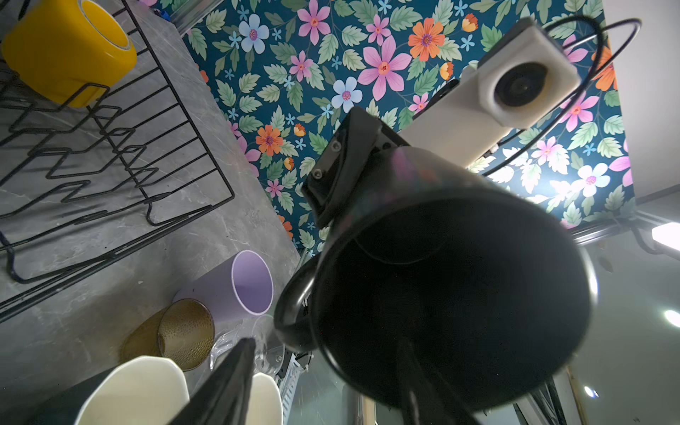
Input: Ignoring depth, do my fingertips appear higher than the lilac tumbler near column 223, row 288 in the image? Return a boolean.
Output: False
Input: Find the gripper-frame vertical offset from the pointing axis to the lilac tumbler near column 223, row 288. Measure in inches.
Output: down by 4.9
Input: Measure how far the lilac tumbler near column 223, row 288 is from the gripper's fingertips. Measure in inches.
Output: 9.7
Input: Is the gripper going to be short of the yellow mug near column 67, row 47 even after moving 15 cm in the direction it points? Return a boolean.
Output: True
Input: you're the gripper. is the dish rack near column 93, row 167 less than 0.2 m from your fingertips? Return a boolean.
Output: False
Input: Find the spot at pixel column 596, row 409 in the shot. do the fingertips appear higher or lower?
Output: Higher
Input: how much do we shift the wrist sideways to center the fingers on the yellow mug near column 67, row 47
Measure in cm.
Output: left by 26.6
